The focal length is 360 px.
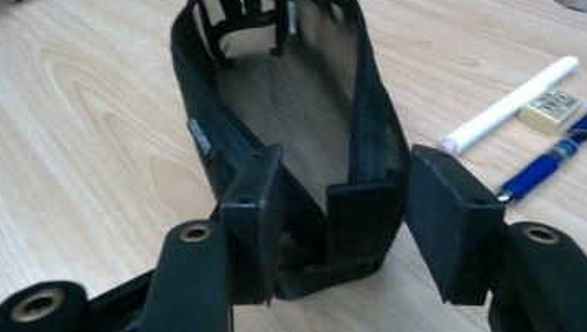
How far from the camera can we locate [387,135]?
4.65 inches

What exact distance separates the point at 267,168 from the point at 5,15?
0.400 metres

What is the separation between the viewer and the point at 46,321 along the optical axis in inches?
2.10

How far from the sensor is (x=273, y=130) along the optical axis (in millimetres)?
228

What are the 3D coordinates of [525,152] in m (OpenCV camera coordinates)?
(0.139, -0.008, 0.207)

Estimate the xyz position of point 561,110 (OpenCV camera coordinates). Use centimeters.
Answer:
(16.5, -3.4, 21.0)

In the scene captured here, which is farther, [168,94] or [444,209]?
[168,94]

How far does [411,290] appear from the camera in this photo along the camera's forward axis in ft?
0.522

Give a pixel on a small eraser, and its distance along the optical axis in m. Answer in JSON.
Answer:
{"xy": [550, 109], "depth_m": 0.211}

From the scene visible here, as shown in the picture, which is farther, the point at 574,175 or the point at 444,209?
the point at 574,175

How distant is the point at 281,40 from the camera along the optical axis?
27.7 cm

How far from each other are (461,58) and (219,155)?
0.227m

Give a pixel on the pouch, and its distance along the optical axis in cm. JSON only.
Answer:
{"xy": [290, 102], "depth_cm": 24.5}

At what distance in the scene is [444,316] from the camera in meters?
0.151

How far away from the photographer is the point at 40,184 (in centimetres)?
21.1

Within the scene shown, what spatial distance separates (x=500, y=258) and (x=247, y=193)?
0.053 metres

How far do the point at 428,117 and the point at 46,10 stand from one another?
0.369 metres

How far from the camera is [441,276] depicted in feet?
0.266
